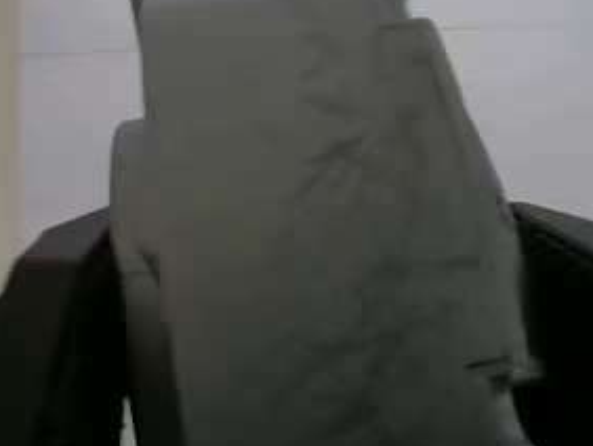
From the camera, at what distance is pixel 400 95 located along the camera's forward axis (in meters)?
0.09

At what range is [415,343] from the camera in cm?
7.4

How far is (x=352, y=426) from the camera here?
72 mm

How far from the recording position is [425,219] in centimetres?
7.8

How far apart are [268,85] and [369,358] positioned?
3.1 centimetres

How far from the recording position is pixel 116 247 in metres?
0.08

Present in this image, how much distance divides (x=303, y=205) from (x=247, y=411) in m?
0.02

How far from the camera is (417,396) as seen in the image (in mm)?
73

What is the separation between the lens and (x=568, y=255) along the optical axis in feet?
0.27

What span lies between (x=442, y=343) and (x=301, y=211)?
0.058 ft

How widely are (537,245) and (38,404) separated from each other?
0.05 m

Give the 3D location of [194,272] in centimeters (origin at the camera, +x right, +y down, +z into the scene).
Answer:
(-1.0, 0.5, 7.7)

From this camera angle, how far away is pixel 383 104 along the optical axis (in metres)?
0.09

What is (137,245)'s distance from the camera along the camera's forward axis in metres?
0.08

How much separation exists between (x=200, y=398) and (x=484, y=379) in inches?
0.96

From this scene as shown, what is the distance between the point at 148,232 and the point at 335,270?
18 mm

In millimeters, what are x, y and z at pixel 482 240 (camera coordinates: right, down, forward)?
(17, 2, 77)

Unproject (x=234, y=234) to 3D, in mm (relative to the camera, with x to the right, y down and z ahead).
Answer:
(-6, 1, 78)
